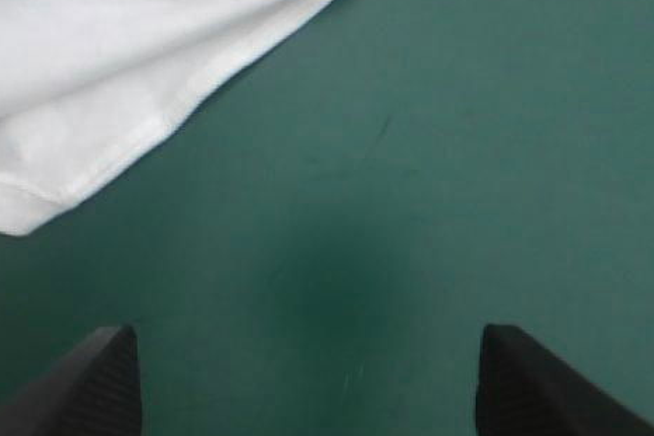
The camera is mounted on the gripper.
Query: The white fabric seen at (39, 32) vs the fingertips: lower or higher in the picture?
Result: Higher.
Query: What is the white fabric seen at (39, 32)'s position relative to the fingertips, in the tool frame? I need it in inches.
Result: 4.5 in to the left, then 1.2 in up, then 8.1 in forward.
